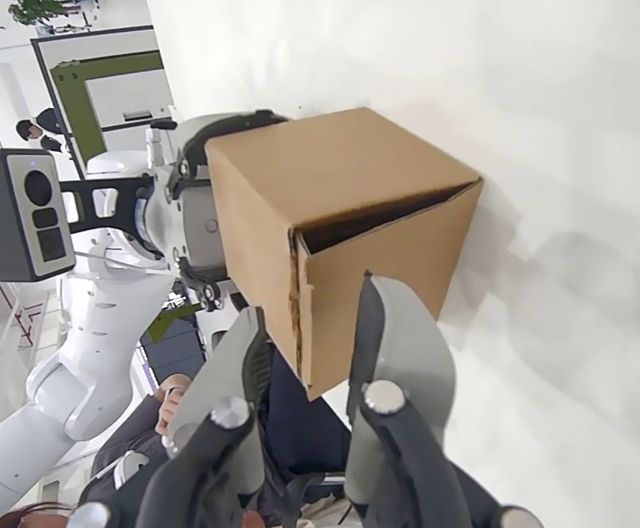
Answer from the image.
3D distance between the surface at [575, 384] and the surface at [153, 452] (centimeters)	93
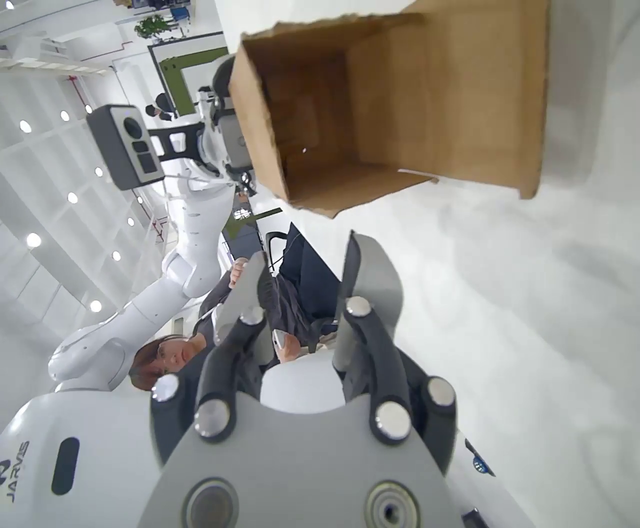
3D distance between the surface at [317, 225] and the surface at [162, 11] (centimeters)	611
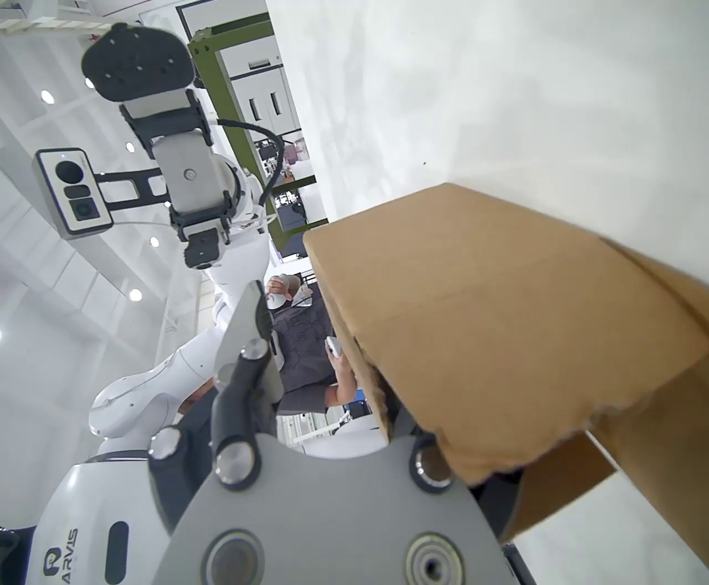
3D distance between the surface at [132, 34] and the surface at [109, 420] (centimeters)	59
